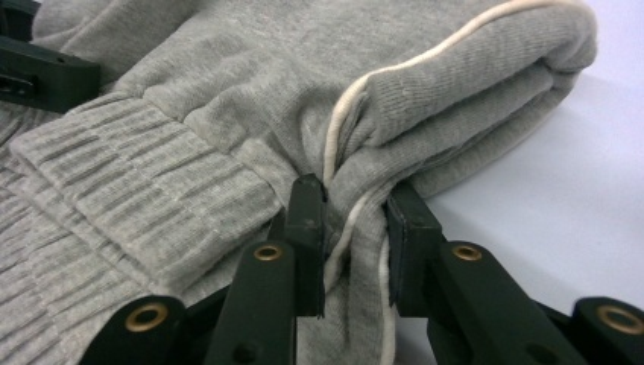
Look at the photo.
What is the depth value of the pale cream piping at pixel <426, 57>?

7.6 cm.

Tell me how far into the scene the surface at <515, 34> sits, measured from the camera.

7.1 cm.

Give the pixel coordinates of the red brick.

Red brick not visible.

